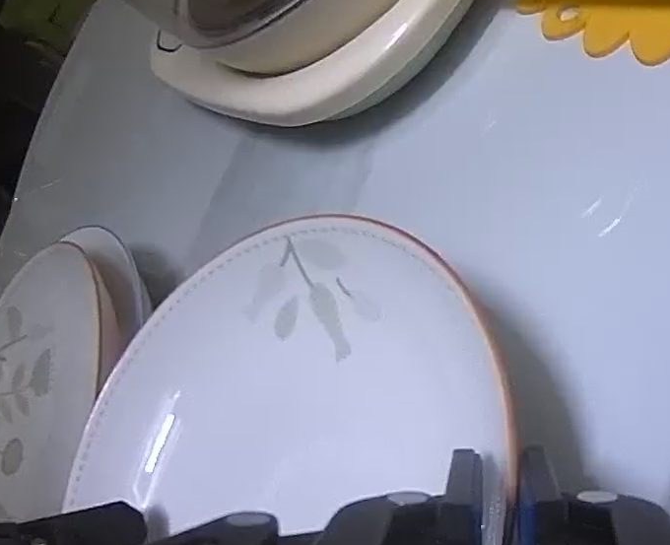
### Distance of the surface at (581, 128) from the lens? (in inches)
9.5 inches

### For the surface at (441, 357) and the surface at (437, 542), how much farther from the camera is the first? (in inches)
3.2 inches

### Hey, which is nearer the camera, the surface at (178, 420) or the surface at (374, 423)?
The surface at (374, 423)

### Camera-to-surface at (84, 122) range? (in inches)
21.8 inches

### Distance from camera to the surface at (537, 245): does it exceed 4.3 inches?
Yes

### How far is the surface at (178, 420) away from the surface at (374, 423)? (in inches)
3.0 inches

